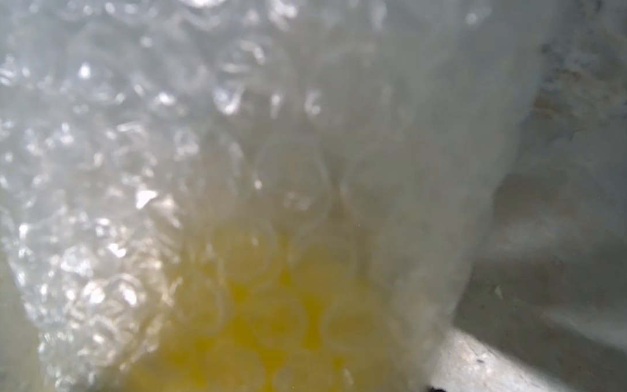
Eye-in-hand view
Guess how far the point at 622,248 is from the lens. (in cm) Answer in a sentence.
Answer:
The distance between the lens and the point at 622,248 is 10.0cm.
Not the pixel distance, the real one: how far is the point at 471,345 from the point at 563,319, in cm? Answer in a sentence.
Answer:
The estimated distance from the point at 563,319 to the point at 471,345 is 2.3cm.
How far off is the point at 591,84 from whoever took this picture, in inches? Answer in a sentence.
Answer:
The point at 591,84 lies at roughly 3.8in from the camera.
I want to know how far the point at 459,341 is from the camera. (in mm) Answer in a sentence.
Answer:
The distance from the camera to the point at 459,341 is 121mm.
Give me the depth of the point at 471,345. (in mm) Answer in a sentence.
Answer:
The distance from the camera to the point at 471,345 is 119mm.
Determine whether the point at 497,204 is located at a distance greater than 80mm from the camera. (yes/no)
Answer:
yes
